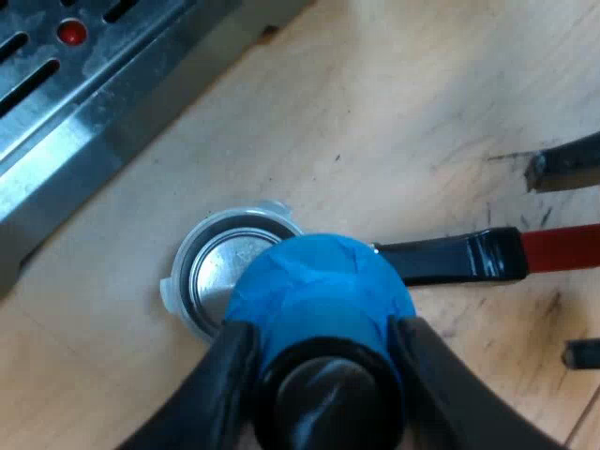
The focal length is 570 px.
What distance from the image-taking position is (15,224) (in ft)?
0.671

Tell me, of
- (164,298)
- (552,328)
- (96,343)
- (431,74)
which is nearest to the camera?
(164,298)

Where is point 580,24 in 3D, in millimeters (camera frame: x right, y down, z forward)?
(162, -128, 340)

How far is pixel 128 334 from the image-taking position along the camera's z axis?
9.72 inches

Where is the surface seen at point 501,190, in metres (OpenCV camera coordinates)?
(0.102, -0.026, 0.302)

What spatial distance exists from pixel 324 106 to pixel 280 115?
0.024m

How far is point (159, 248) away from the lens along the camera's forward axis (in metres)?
0.258

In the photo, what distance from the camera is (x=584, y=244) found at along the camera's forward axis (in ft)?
0.875

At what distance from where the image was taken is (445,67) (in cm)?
31.4

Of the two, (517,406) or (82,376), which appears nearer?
(82,376)

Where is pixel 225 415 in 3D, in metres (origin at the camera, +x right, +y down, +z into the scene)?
(-0.012, 0.025, 0.082)

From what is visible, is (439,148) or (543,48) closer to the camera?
(439,148)

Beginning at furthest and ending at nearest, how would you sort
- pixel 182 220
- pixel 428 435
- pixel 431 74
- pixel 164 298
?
pixel 431 74 > pixel 182 220 > pixel 164 298 > pixel 428 435

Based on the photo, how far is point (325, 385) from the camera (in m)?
0.091

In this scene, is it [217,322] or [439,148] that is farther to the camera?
[439,148]

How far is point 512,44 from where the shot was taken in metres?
0.326

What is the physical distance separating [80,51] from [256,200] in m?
0.099

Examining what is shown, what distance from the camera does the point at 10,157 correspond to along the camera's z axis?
20.0 centimetres

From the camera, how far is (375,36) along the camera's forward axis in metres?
0.310

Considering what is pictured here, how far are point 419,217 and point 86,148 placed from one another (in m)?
0.160

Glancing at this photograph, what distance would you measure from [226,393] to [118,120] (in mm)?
161

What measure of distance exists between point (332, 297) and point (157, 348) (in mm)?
153

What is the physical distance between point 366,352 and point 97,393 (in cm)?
18.2
